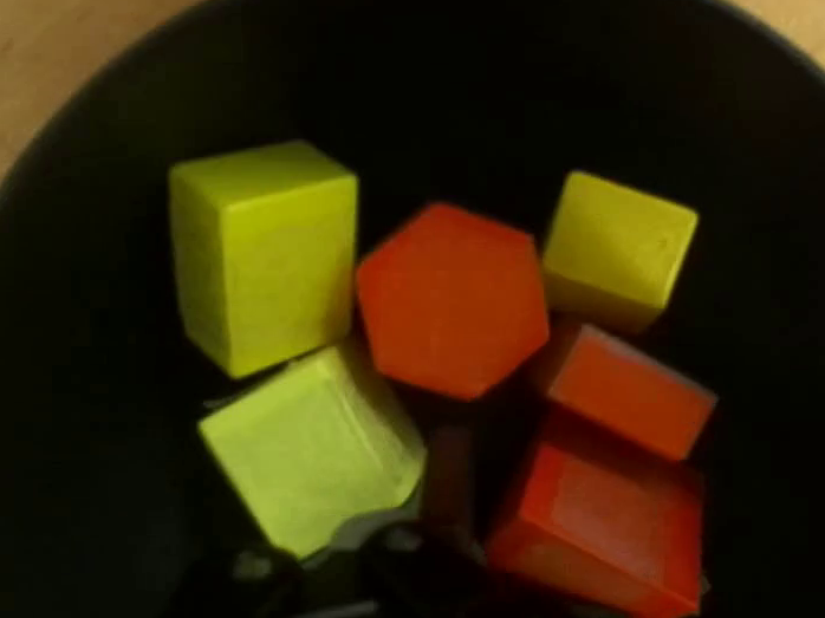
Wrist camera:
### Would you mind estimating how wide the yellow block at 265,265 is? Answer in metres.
about 0.033 metres

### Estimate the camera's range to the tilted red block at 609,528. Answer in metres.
about 0.168 metres

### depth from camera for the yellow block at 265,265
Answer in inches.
about 6.0 inches

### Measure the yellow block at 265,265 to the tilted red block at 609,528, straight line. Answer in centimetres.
about 8.0 centimetres

